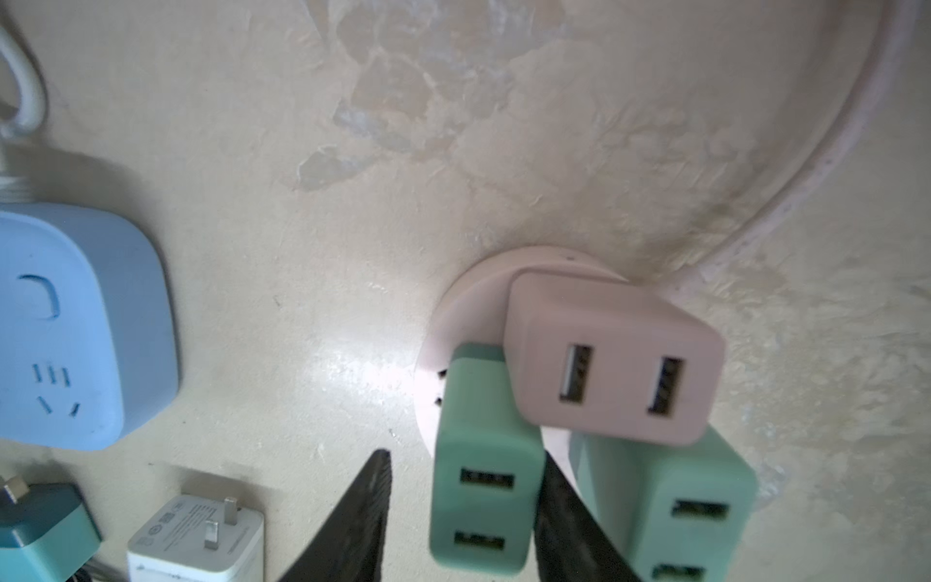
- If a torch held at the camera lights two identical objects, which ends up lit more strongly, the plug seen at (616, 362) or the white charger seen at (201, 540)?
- the plug
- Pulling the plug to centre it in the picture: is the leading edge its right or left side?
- left
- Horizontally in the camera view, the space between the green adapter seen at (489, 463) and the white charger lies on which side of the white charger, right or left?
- right
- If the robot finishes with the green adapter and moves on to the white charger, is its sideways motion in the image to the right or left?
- left
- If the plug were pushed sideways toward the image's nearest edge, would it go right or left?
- right
